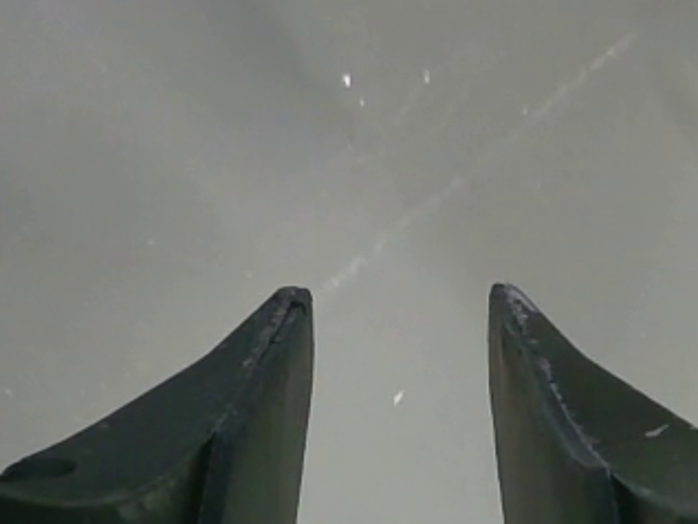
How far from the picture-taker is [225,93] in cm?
20.9

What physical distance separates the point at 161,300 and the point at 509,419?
0.128 meters

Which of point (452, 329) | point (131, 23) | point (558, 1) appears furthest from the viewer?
point (452, 329)

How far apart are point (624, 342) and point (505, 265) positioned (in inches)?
2.03

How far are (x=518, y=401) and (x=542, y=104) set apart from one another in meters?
0.142

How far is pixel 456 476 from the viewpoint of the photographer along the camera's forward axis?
0.875 feet

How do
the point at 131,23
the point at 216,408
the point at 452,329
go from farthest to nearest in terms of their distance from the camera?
the point at 452,329, the point at 131,23, the point at 216,408

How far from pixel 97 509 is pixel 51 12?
0.168 metres

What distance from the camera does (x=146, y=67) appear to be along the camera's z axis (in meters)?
0.202

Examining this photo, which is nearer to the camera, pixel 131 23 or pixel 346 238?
pixel 131 23

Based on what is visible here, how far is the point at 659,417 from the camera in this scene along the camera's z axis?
9.0 centimetres

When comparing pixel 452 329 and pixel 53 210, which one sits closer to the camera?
pixel 53 210

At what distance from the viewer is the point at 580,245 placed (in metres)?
0.249

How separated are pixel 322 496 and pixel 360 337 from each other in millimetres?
51

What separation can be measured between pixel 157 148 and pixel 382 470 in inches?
4.56

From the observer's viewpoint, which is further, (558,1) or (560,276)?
(560,276)

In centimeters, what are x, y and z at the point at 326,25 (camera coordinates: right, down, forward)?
(-0.5, -5.8, 20.9)

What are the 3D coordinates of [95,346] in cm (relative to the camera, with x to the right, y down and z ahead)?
(-6.4, 2.1, 22.3)

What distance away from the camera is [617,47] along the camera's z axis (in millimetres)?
230

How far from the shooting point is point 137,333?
0.737ft

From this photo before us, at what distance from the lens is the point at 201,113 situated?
0.209 metres

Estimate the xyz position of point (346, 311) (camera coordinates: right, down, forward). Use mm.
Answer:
(0, 13, 238)

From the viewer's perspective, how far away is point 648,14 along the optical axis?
22.9cm
